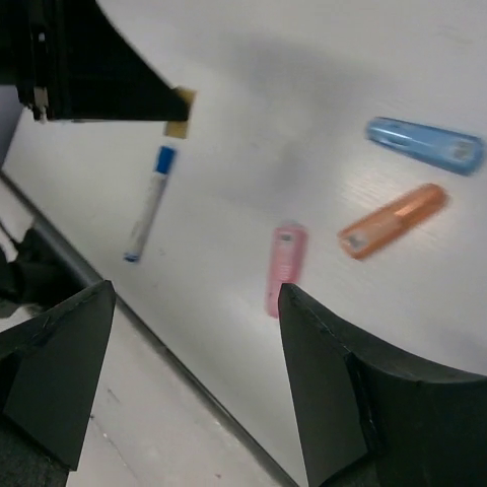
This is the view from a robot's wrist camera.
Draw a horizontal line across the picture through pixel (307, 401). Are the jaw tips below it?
No.
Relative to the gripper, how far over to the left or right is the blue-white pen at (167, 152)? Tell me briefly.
4.4 cm left to line up with the blue-white pen.
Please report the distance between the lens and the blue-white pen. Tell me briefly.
Estimated at 45.6 cm.
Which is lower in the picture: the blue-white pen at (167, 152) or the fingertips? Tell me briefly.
In the picture, the fingertips appear lower than the blue-white pen at (167, 152).
